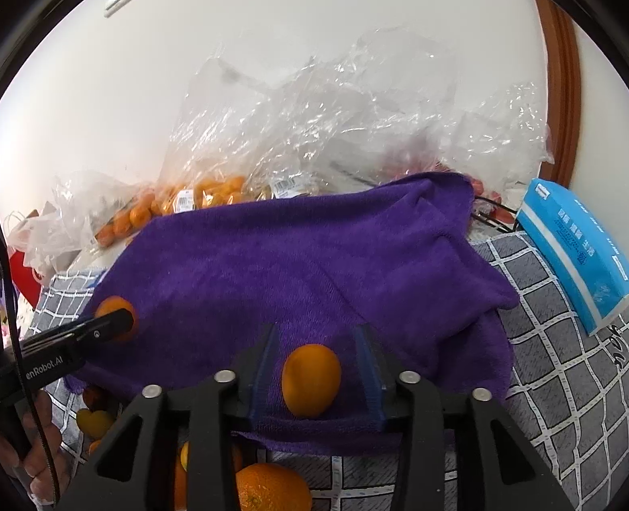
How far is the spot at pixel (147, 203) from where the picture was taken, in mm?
356 mm
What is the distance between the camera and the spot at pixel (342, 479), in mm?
88 mm
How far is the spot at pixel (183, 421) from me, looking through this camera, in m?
0.059 m
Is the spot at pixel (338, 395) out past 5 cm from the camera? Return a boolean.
True
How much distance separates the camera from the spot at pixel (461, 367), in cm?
10.3 cm
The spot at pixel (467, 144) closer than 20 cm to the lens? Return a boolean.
False
